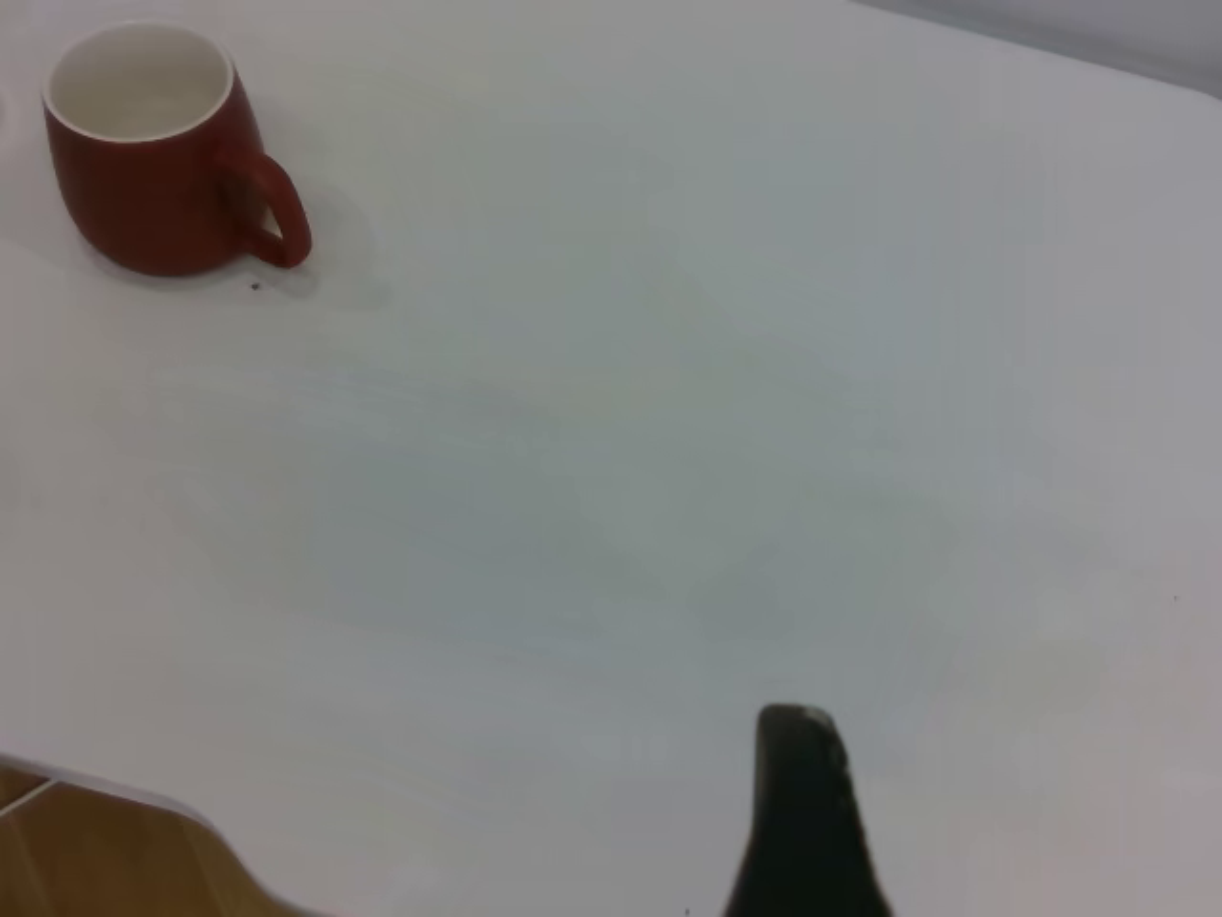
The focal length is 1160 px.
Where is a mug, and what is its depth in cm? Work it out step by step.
Position in the image: (167, 176)
Edges: (70, 209), (254, 120)
Size in the image = √((254 - 70)² + (209 - 120)²) = 204 px
Actual size ≈ 9.3 cm
Depth = focal length · actual size / size in the image = 1160 · 9.3 / 204 = 52.9 cm
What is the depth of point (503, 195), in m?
0.616
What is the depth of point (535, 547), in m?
0.512
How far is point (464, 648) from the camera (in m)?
0.485
